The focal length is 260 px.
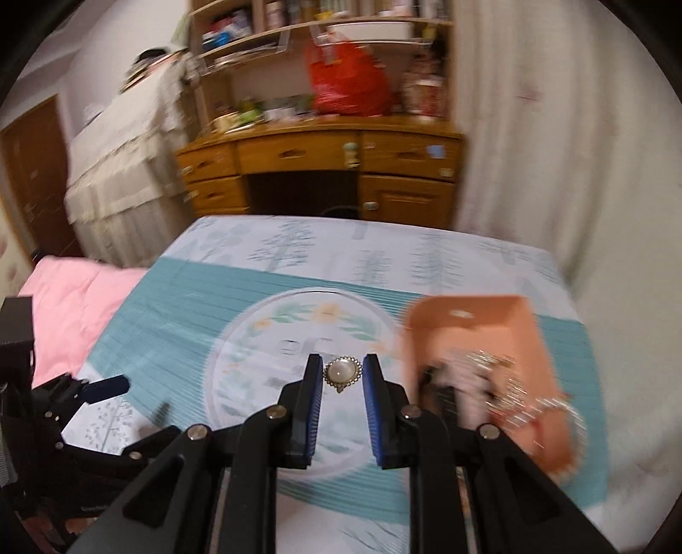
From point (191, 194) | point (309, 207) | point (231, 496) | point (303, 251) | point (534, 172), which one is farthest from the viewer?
point (309, 207)

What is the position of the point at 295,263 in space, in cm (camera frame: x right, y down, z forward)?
(-6.1, -3.9, 33.8)

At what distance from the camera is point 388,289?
29.5 centimetres

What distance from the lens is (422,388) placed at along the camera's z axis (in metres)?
0.201

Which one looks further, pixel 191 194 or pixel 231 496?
pixel 191 194

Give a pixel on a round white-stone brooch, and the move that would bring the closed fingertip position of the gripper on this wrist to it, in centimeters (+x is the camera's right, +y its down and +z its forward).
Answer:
[342,372], offset (-0.1, 0.4, 0.0)

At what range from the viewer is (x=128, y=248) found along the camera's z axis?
4.013 feet

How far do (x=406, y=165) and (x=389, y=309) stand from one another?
2.290 ft

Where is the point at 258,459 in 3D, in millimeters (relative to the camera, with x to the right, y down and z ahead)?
(-23, 45, 58)

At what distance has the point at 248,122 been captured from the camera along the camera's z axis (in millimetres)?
971

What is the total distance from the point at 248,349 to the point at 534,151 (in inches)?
23.60

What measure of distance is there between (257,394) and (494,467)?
0.208 m

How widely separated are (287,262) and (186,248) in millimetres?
209

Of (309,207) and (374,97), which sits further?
(309,207)

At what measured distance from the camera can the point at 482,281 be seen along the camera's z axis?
0.295 m

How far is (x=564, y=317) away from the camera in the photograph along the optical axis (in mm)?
242

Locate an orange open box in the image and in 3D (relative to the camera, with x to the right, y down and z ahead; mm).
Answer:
(490, 341), at (152, 49, 232)

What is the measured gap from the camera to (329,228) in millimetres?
391

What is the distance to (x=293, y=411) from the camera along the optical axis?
0.083m
